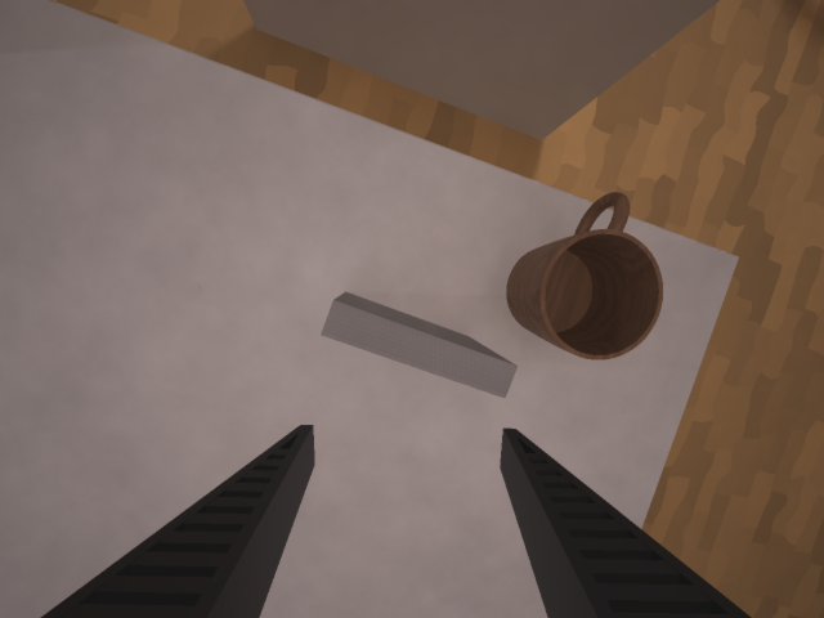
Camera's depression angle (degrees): 82
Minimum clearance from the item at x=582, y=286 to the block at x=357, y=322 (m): 0.037
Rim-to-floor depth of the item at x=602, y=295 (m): 0.070
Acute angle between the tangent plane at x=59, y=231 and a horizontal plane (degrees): 0
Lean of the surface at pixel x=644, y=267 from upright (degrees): 2
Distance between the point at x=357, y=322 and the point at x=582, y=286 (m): 0.216
